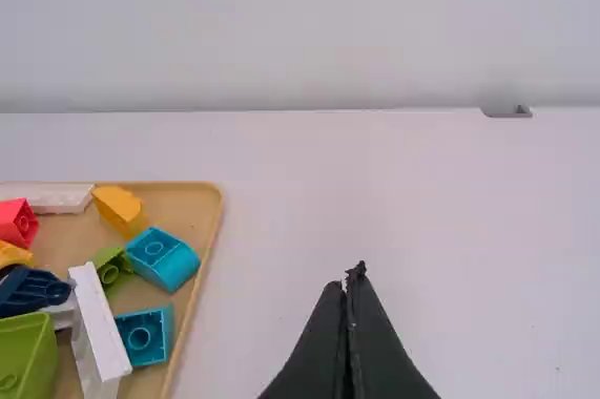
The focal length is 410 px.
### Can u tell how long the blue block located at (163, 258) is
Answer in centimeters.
5.9 centimeters

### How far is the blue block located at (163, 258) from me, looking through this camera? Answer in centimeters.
30.9 centimeters

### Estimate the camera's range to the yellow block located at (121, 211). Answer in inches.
13.4 inches

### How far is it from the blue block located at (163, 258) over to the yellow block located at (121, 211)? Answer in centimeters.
6.5 centimeters

